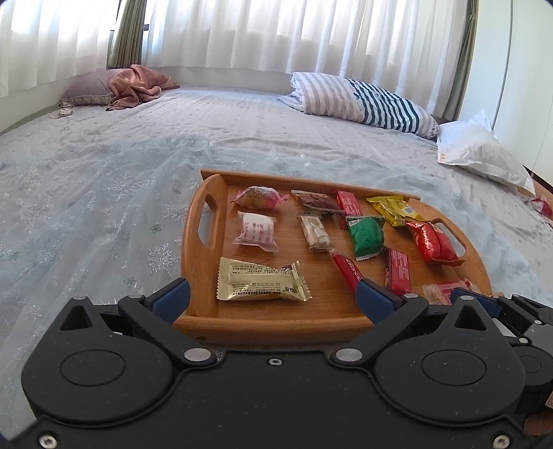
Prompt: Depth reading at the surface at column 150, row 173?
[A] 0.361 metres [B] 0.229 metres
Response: A

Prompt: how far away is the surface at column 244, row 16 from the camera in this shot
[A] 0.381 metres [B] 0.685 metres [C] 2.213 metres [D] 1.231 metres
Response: D

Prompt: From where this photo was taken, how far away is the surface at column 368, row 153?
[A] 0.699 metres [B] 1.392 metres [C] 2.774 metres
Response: A

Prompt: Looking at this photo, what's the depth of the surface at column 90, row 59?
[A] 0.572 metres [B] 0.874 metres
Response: B

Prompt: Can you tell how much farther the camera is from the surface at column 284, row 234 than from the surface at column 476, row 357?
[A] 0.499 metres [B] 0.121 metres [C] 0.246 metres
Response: C

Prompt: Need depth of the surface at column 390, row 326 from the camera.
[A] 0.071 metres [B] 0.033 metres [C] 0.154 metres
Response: A

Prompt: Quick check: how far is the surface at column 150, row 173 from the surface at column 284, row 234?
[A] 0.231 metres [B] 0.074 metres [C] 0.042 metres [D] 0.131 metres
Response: A

